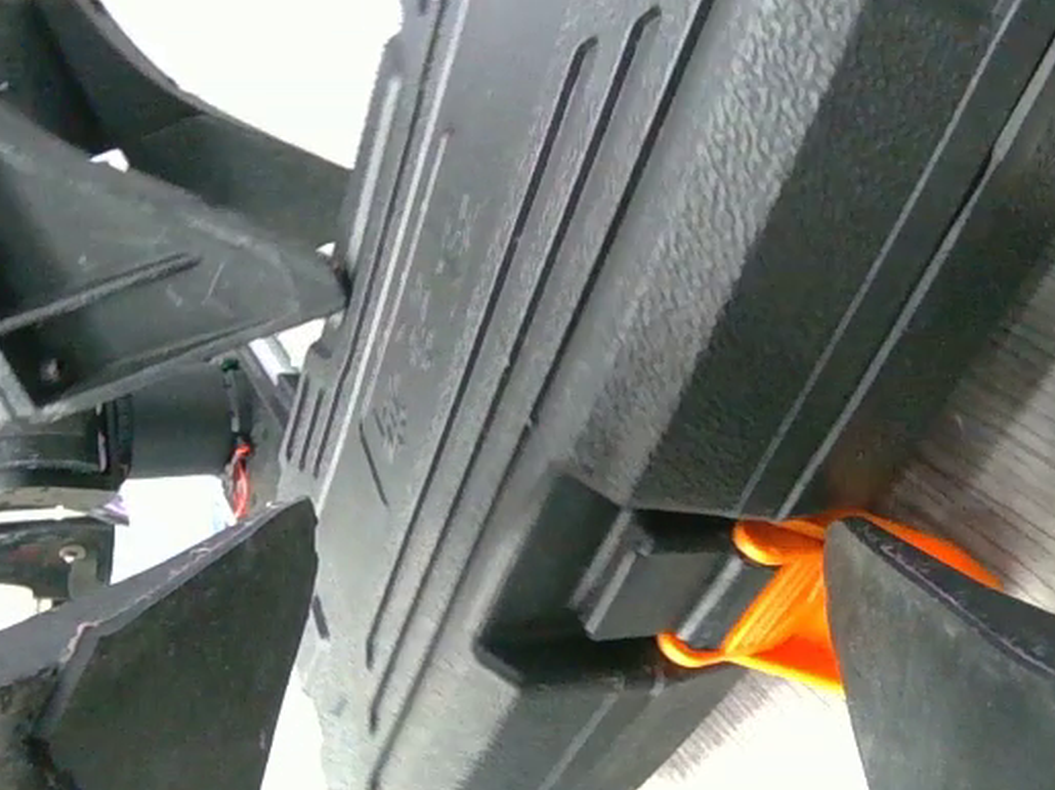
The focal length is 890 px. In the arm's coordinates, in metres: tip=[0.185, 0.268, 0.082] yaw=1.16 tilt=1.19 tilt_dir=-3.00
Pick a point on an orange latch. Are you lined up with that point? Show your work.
Orange latch: pixel (779, 637)
Where the gripper would land if it went straight down: (564, 526)
Error right in the picture: about 0.015 m
Error up in the picture: about -0.021 m
Picture right, in the arm's axes = (cos(yaw), sin(yaw)) = (cos(1.16), sin(1.16)) = (0.399, 0.917)
Picture up, in the arm's axes = (-sin(yaw), cos(yaw)) = (-0.917, 0.399)
Move = error right * picture right + error up * picture up = 0.015 * (0.399, 0.917) + (-0.021) * (-0.917, 0.399) = (0.025, 0.005) m
Target = tip + move = (0.185, 0.268) + (0.025, 0.005) = (0.210, 0.273) m
Length of the move = sqrt(0.025^2 + 0.005^2) = 0.025 m
Lined up (within 0.02 m)? 0.025 >= 0.02, so no
